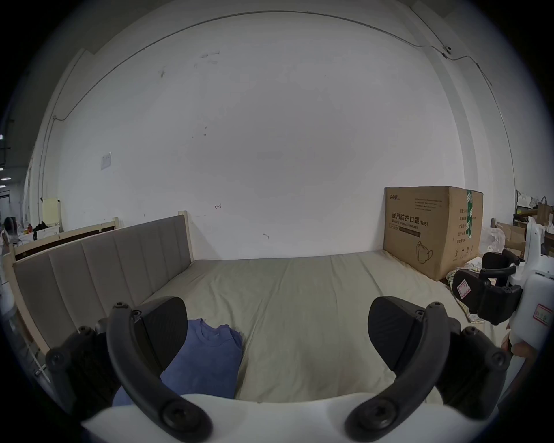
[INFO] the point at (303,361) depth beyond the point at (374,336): 10.4 in
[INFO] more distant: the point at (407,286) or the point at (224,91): The point at (224,91)
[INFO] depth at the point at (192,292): 27.1 in
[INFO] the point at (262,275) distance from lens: 34.7 in
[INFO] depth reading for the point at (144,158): 40.4 in
